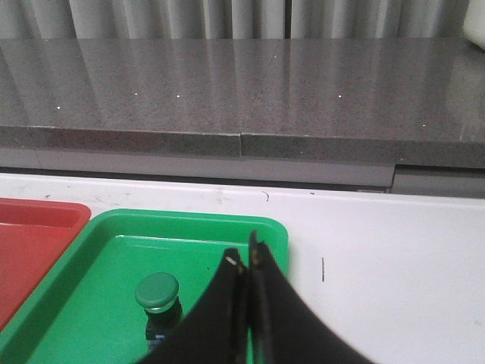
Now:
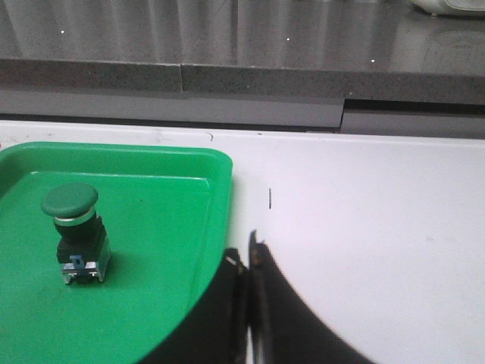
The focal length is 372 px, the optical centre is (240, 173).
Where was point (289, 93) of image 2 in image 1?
[340, 158]
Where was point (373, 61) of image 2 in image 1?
[424, 125]
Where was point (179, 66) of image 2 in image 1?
[239, 135]
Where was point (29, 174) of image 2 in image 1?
[115, 237]
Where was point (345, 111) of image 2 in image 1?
[396, 172]
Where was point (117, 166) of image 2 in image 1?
[187, 232]
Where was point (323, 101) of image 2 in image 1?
[374, 164]
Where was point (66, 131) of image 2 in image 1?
[141, 190]
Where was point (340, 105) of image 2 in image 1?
[391, 167]
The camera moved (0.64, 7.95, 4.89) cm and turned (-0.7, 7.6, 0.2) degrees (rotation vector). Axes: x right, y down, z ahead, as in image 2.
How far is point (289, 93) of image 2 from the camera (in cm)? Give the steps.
In image 1: (340, 158)
Lens distortion: small
With the camera's turn undone = (340, 158) rotated by (0.7, -7.6, -0.2) degrees = (289, 154)
Parallax in y = 154 − 93 = 61 px
Pixels from centre = 154 − 173 = -19 px
Depth = (focal length × move down − pixels from centre × move ahead) ÷ parallax = (372 × 7.95 − (-19) × 4.89) ÷ 61 = (2957.4 − (-92.91)) ÷ 61 = 3050.31 ÷ 61 = 50.0 cm
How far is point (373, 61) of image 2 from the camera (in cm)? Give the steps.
In image 1: (424, 125)
Lens distortion: small
With the camera's turn undone = (424, 125) rotated by (0.7, -7.6, -0.2) degrees = (366, 123)
Parallax in y = 123 − 61 = 62 px
Pixels from centre = 123 − 173 = -50 px
Depth = (focal length × move down − pixels from centre × move ahead) ÷ parallax = (372 × 7.95 − (-50) × 4.89) ÷ 62 = (2957.4 − (-244.5)) ÷ 62 = 3201.9 ÷ 62 = 51.6 cm
